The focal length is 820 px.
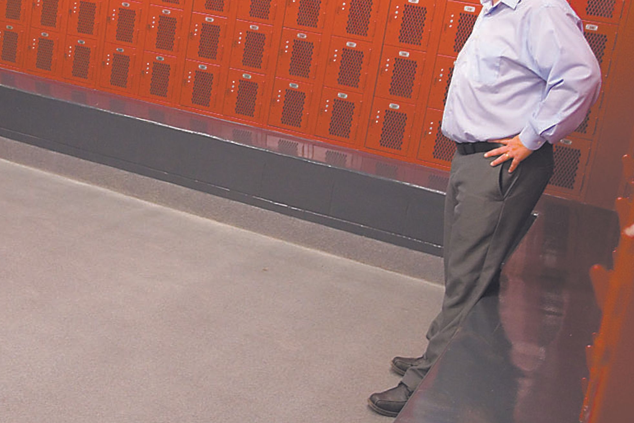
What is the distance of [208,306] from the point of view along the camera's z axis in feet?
10.9

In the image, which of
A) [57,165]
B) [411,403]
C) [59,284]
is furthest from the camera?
[57,165]

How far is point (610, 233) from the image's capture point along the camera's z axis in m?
3.77

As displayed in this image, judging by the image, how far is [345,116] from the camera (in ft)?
15.9

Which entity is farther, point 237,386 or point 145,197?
point 145,197

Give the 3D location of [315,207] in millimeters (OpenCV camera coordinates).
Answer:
(-13, -21, 4204)

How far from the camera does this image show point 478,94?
2.33 m

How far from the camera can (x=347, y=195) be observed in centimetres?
414

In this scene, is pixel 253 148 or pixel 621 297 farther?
pixel 253 148

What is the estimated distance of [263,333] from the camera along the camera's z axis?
3180 millimetres

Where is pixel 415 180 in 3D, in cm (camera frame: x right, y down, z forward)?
(47, -16, 416)

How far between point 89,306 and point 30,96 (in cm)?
209

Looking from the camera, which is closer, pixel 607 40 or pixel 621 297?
pixel 621 297

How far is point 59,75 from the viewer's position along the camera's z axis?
5.45 meters

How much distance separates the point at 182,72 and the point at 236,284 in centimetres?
198

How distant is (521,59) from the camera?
2257 mm

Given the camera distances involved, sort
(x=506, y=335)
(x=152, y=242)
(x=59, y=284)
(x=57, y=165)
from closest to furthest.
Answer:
(x=506, y=335) < (x=59, y=284) < (x=152, y=242) < (x=57, y=165)

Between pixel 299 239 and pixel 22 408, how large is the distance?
82.5 inches

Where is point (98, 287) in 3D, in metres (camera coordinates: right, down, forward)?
(-0.88, 0.31, 3.29)

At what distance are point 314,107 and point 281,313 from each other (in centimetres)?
182

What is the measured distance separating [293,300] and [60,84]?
2.59 m

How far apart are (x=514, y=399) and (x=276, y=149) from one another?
8.54 ft

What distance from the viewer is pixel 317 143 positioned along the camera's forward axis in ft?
15.8
